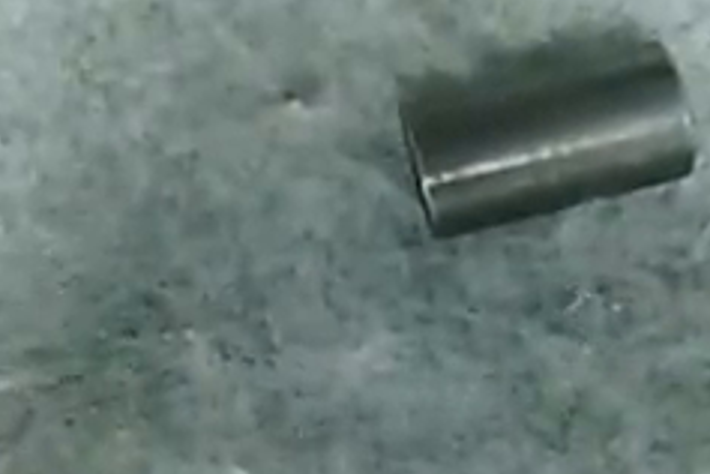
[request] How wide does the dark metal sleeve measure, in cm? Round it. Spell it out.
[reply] Three centimetres
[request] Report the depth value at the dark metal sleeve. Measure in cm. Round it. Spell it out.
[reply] Sixteen centimetres
